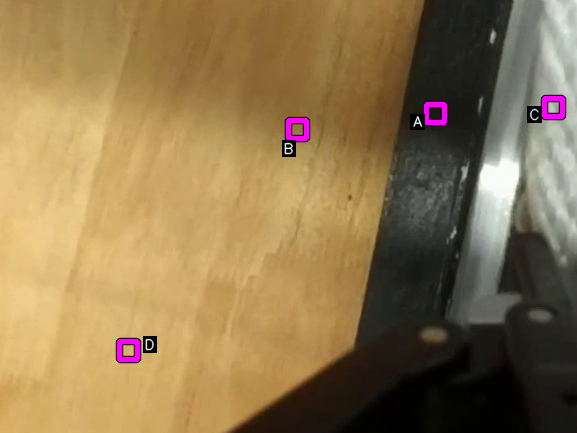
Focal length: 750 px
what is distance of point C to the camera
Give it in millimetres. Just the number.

153

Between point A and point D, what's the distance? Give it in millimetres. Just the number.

165

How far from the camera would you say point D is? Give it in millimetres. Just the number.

320

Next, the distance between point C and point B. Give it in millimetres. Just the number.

158

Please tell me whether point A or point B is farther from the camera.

point B

